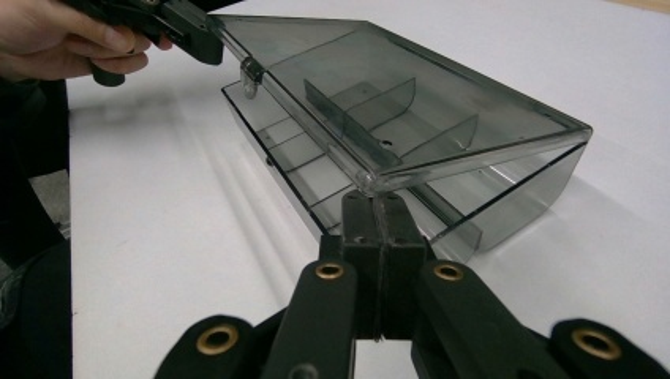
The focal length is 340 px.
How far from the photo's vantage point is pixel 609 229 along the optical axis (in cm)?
17.0

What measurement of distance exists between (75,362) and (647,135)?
342 mm

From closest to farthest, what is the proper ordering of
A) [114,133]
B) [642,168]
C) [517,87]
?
[642,168], [517,87], [114,133]

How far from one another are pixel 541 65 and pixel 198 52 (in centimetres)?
26.1

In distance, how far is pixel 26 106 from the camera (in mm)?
329

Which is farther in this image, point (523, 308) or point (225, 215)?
point (225, 215)

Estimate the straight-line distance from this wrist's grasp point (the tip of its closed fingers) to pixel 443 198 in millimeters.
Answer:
100

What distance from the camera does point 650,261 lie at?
15.7cm

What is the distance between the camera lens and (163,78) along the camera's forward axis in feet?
1.228

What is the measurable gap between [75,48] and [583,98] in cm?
36.6

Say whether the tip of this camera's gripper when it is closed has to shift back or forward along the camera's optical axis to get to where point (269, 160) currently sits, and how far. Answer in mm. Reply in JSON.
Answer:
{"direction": "forward", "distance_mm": 68}

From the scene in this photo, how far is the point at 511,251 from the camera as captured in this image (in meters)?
0.171

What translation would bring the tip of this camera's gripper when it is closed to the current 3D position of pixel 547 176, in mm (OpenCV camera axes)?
(85, -12, 38)

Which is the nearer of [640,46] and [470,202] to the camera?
[470,202]

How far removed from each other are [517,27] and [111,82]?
1.210ft

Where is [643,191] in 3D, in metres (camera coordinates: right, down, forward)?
(0.165, 0.001, 0.182)

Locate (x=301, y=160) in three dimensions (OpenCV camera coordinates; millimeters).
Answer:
(-23, -20, 237)

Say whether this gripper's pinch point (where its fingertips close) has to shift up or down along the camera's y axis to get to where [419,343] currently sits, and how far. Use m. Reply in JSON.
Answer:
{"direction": "down", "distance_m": 0.026}

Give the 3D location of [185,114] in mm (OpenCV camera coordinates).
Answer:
(-136, -68, 313)

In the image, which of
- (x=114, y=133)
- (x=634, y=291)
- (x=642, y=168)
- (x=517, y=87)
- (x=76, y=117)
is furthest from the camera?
(x=76, y=117)

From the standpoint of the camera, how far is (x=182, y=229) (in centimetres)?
21.7

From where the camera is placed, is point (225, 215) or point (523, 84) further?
point (523, 84)

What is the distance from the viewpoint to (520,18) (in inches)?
13.28

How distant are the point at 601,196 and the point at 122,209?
29.7cm

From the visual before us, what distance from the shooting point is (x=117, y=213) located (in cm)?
23.6

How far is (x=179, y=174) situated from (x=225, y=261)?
9.6cm

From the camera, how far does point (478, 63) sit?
0.961 feet
